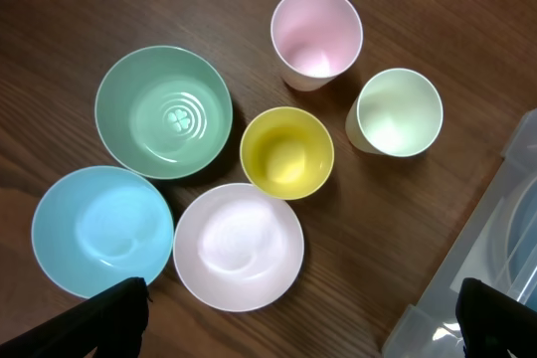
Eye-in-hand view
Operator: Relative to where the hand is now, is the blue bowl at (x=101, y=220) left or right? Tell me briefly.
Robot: Left, no doubt.
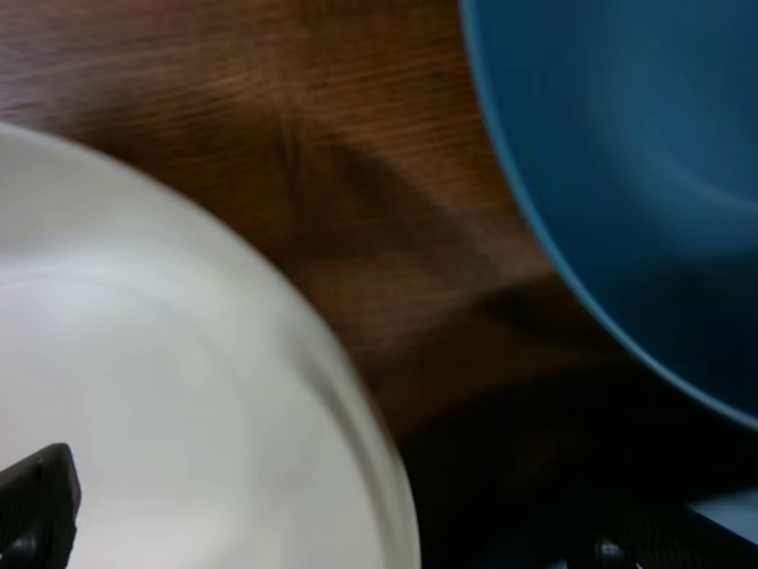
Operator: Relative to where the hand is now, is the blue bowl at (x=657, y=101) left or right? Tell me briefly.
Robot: Right, no doubt.
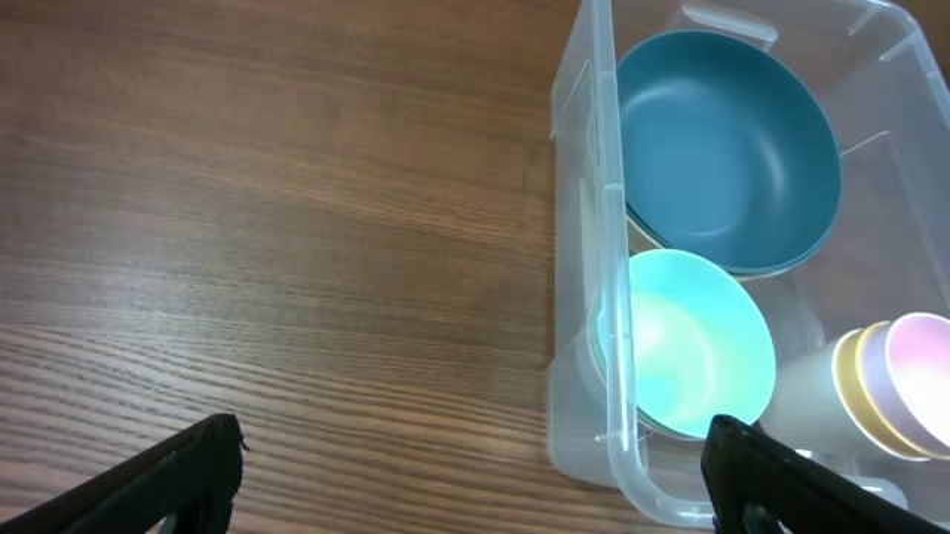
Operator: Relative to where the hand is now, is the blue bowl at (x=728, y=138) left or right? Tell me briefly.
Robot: Right, no doubt.
